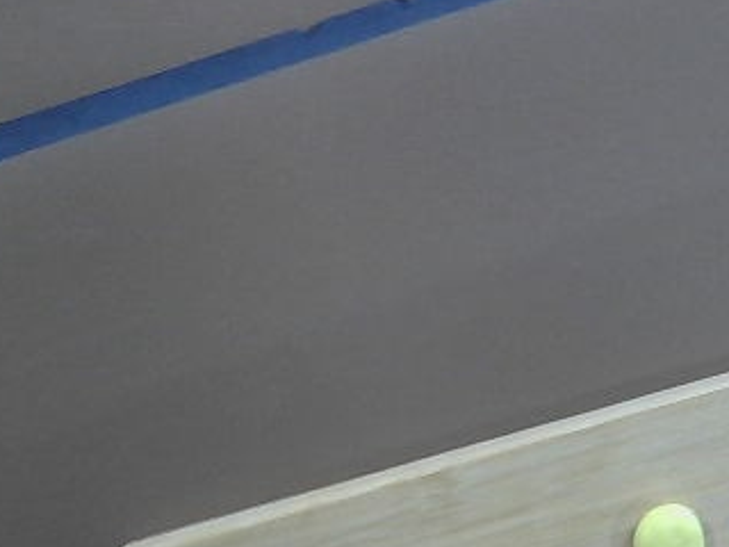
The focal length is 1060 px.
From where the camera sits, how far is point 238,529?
0.300 meters

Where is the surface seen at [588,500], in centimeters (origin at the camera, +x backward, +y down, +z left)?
(-30.9, 6.8, -6.7)

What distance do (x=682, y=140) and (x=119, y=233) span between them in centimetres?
17.5

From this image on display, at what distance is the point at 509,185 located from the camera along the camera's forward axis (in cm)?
32.8

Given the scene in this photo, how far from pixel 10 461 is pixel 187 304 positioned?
6.9cm

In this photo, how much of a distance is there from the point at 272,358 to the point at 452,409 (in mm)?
57

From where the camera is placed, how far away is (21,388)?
1.019 ft

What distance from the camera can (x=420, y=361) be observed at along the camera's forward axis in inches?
12.71

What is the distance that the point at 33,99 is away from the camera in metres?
0.315

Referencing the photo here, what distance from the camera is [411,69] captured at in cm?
32.6

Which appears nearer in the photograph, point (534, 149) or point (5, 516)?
point (5, 516)

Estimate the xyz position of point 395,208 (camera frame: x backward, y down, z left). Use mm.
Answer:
(-324, -19, -9)

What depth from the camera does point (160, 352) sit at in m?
0.315

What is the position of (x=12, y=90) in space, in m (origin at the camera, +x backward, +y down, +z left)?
(-0.314, -0.052, 0.101)

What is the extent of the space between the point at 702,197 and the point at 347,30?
12.2cm

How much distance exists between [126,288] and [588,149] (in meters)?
0.147

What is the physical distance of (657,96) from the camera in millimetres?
334

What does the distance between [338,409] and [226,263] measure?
0.055 meters

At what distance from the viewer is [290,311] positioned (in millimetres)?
319
